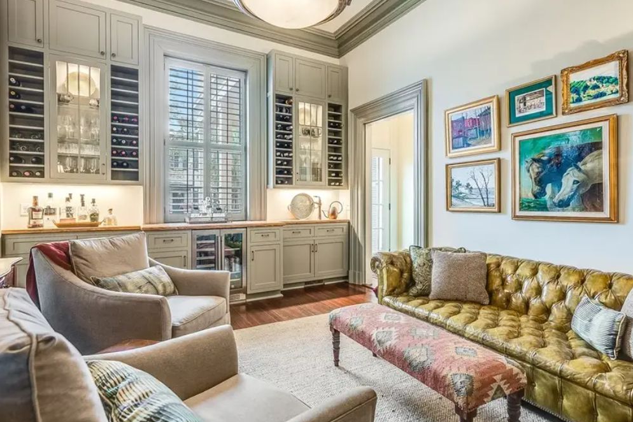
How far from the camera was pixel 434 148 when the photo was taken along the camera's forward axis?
4007mm

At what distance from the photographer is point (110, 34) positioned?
4.10 meters

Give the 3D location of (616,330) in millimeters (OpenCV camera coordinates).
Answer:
(1655, 658, 1815)

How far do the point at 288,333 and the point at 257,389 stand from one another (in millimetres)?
1944

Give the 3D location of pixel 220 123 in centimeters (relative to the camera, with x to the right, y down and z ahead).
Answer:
(-134, -122, 497)

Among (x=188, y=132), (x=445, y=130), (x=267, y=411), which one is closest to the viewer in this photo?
(x=267, y=411)

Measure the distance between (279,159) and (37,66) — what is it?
283 cm

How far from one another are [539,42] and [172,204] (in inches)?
171

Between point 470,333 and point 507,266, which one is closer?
point 470,333

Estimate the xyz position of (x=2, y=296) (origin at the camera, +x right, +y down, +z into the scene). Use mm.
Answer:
(-879, 242, 1002)

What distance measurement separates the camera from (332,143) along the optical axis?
18.3 ft

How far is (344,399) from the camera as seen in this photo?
3.30 ft

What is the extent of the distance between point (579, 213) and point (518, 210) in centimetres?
50

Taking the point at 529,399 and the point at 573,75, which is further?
the point at 573,75

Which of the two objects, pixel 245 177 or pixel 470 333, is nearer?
pixel 470 333

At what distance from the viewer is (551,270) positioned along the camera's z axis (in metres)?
2.54

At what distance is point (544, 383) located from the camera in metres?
1.83

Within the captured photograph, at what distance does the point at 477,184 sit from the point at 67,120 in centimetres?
442

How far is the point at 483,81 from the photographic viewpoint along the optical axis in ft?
11.2

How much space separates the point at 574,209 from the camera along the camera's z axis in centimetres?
268

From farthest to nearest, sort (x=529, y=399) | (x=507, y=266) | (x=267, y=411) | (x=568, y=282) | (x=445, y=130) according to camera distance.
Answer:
1. (x=445, y=130)
2. (x=507, y=266)
3. (x=568, y=282)
4. (x=529, y=399)
5. (x=267, y=411)

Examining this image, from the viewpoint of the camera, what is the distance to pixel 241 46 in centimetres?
505

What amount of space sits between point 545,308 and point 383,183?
445cm
